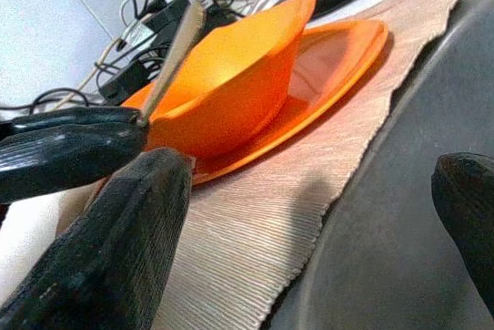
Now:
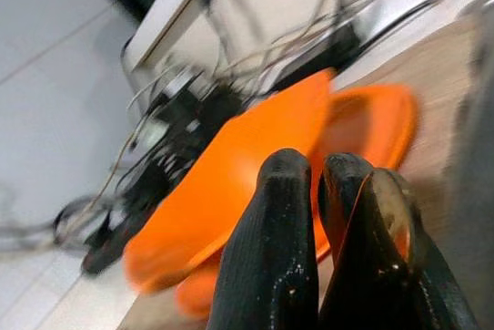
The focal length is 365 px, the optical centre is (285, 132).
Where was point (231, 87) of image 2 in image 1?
[230, 7]
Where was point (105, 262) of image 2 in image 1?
hidden
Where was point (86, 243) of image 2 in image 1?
hidden
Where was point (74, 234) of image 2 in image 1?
hidden
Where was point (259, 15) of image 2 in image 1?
out of view
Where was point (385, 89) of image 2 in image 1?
[368, 23]
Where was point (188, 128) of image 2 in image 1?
hidden
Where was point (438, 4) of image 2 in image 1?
out of view
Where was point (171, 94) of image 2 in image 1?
[167, 0]
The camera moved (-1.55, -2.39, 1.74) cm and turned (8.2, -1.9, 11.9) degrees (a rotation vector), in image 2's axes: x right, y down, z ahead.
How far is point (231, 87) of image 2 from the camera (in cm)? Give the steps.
Match in image 1: (230, 7)
Lens distortion: small
With the camera's turn undone = (230, 7) rotated by (-8.2, 1.9, -11.9) degrees = (226, 75)
Parallax in y = 75 - 87 = -12 px
Pixels from centre = 75 - 132 = -57 px
Depth = (focal length * move down - pixels from centre * move ahead) / parallax = (365 * (-2.39) - (-57) * 1.74) / (-12) = (-872.35 - (-99.18)) / (-12) = -773.17 / (-12) = 64.4 cm
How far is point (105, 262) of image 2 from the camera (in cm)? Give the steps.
Match in image 1: hidden, so can't triangulate
Depth by eye ≈ 56.7 cm
